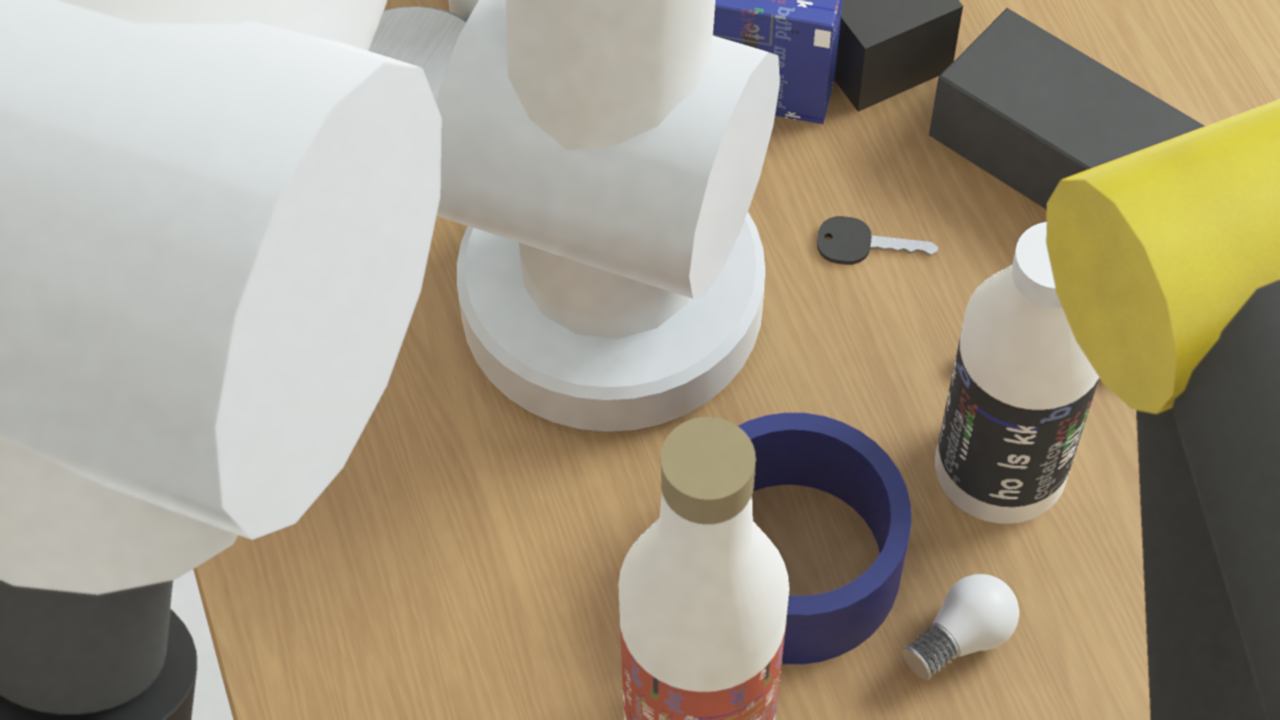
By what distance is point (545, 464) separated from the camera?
0.971 metres

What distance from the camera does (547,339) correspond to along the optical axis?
964 mm

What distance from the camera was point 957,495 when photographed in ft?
3.124

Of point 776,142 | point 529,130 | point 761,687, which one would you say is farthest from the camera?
point 776,142

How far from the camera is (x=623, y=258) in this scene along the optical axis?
2.882 ft

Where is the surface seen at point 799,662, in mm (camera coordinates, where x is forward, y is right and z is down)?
(919, 66, 124)

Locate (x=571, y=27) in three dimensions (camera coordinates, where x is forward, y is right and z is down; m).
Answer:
(0.807, -0.025, -0.120)

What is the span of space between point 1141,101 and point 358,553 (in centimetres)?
40.6

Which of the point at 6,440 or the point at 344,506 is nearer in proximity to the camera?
the point at 6,440

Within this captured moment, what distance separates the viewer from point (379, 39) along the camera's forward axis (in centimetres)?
105.2

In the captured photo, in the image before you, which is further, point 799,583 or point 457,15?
point 457,15

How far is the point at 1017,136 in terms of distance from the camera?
3.329 ft

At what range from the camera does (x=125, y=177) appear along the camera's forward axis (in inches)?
16.59

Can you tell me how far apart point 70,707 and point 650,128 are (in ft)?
1.288

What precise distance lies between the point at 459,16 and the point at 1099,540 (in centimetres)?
38.7

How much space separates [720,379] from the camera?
97.6cm

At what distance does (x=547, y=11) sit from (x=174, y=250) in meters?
0.408

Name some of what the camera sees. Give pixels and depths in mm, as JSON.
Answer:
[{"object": "block", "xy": [1043, 109], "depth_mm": 1013}, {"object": "bottle", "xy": [703, 589], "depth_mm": 749}]
